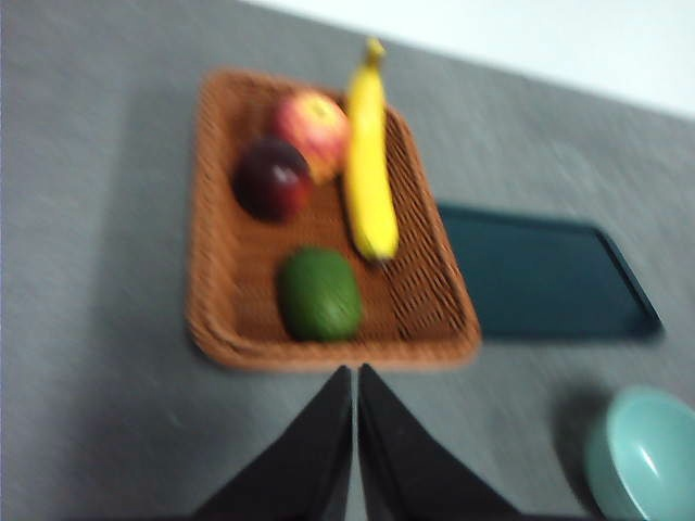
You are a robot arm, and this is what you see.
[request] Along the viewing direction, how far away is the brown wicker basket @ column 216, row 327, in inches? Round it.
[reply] 11
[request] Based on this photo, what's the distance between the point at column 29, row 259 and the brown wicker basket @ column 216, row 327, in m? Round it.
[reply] 0.15
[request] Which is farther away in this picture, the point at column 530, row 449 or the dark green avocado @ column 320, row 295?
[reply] point at column 530, row 449
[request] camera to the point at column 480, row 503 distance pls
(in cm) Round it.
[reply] 7
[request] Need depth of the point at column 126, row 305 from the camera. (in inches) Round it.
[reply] 13
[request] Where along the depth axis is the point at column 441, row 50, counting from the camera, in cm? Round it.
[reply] 76
